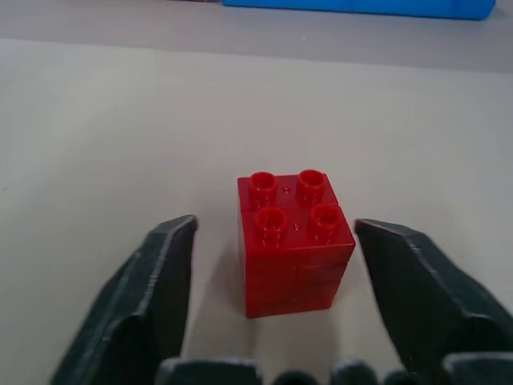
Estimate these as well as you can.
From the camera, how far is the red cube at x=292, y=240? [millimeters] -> 88
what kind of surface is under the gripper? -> it's a plain, pale, smooth surface.
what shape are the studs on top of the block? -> short round cylinders
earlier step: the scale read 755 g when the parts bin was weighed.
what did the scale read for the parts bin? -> the scale read 755 g for the parts bin.
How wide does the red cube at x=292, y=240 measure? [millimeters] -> 31
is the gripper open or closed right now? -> the gripper is open, with its two fingers apart.
